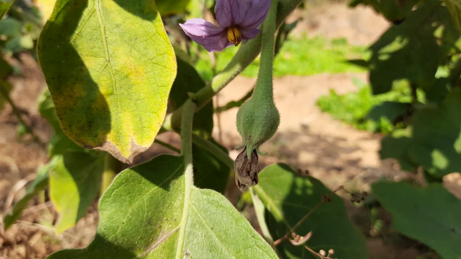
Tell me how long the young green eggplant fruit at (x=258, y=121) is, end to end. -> 2.8 centimeters
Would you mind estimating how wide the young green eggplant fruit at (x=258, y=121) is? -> 1.6 centimeters
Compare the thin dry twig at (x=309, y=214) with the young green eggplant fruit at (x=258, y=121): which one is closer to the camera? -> the young green eggplant fruit
